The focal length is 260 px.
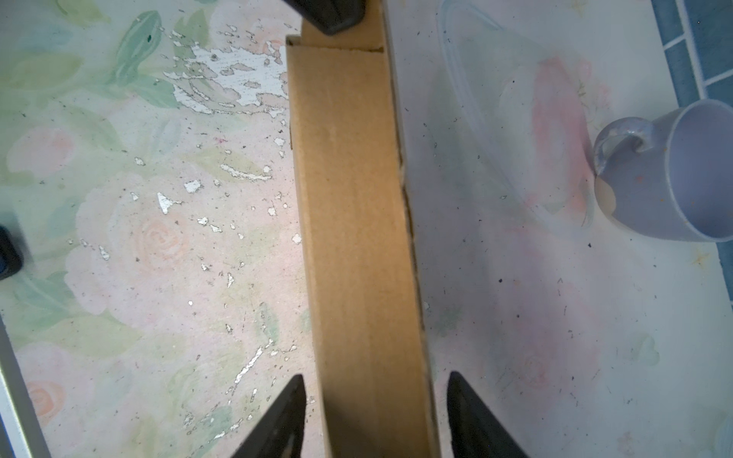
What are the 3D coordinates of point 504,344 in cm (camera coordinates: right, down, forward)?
(13.6, 10.1, 26.8)

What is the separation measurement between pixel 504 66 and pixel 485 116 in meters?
0.06

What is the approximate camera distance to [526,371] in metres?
0.27

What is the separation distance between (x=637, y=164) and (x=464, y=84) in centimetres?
17.4

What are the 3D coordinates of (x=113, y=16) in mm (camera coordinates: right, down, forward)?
(-206, -165, 206)

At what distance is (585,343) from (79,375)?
1.540 feet

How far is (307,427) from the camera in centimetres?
22.5

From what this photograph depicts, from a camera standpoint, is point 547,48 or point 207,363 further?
point 547,48

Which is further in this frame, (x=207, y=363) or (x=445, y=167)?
(x=445, y=167)

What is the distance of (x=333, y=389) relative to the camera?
0.09 metres

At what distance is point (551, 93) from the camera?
0.29m

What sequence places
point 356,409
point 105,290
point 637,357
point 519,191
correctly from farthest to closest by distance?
point 637,357 → point 519,191 → point 105,290 → point 356,409

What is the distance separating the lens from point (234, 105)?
22.2 cm

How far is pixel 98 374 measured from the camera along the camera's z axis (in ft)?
0.64

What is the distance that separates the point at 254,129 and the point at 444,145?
179mm

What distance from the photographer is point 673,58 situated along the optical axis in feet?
1.14

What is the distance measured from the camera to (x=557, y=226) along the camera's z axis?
286 mm

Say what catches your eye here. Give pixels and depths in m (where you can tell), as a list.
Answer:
- box [357, 199]: 0.091 m
- lavender mug [674, 178]
